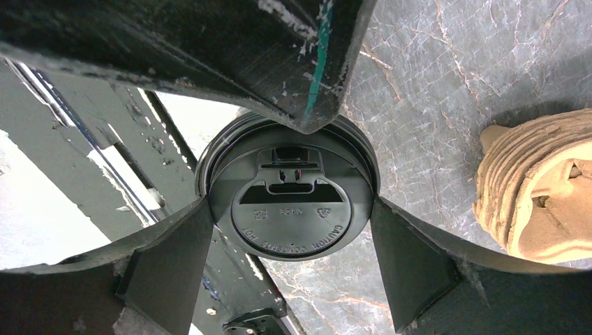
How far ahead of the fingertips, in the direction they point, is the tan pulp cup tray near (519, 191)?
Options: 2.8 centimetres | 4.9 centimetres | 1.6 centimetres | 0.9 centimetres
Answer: 2.8 centimetres
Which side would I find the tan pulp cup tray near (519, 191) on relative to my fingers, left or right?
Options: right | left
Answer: right
